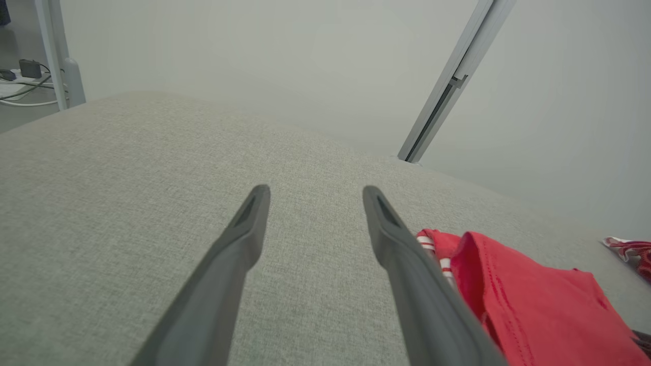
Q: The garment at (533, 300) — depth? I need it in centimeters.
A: 16.9 centimeters
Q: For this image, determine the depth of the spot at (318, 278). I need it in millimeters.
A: 186 millimeters
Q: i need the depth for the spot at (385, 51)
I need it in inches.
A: 23.5 inches
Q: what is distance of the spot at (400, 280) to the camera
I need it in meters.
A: 0.069 meters
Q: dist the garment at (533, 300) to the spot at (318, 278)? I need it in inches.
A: 6.0 inches
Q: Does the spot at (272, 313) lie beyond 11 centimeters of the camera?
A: yes
